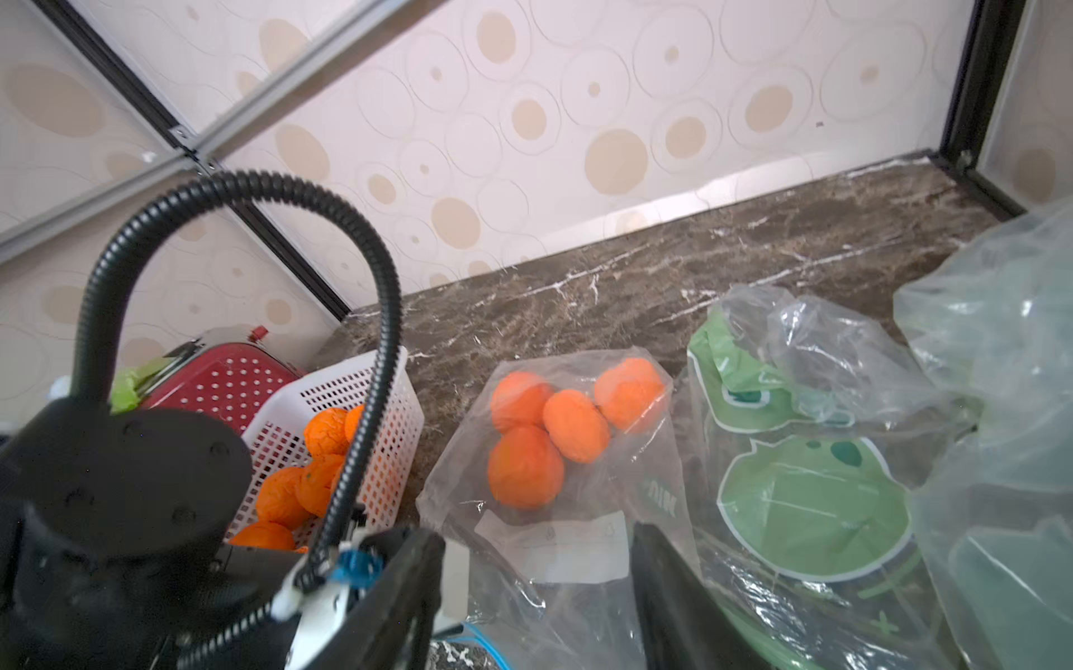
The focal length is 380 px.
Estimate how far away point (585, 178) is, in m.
0.660
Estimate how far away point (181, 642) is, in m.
0.164
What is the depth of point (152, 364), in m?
0.551
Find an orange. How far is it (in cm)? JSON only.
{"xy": [527, 473], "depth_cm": 35.5}
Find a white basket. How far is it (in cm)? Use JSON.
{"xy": [333, 387], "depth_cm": 54.7}
